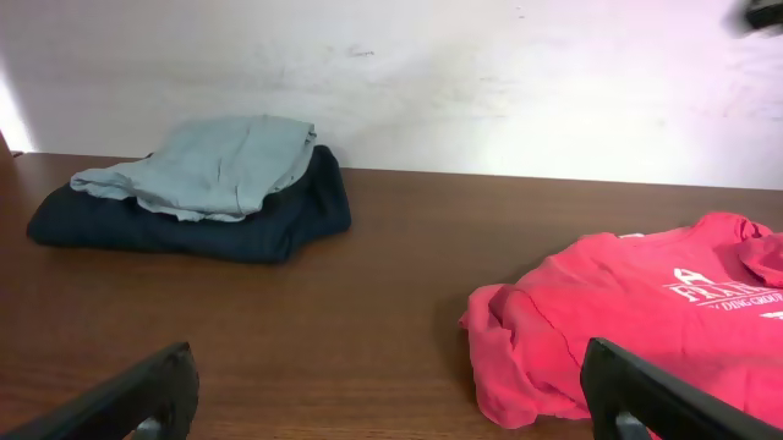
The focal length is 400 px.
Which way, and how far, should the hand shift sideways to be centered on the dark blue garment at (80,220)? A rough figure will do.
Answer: 31 centimetres left to line up with the dark blue garment at (80,220).
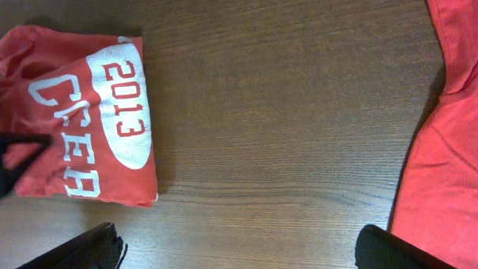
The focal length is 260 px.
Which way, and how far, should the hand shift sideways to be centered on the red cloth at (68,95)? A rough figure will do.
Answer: 19 centimetres left to line up with the red cloth at (68,95).
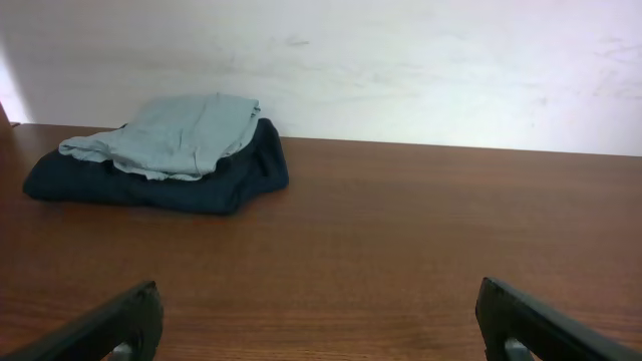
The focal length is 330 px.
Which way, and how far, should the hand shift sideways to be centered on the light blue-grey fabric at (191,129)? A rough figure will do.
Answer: 17 centimetres left to line up with the light blue-grey fabric at (191,129).
